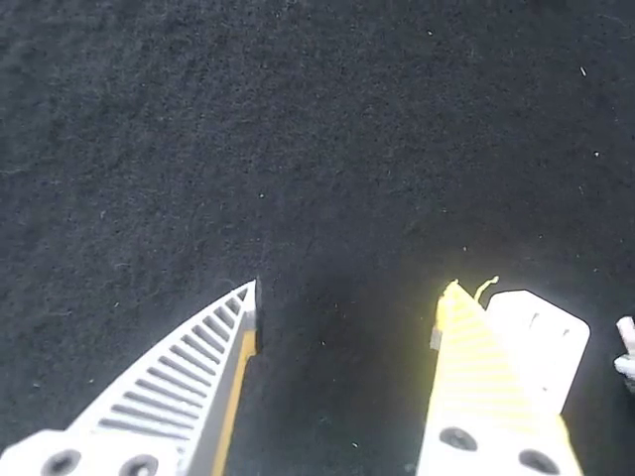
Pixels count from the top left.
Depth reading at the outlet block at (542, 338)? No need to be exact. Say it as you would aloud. six inches
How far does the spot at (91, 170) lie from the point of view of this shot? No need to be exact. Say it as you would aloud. seven inches
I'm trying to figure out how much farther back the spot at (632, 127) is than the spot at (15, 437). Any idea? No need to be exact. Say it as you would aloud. two inches
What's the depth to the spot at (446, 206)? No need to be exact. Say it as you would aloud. seven inches
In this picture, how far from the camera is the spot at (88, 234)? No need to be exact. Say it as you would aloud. six inches
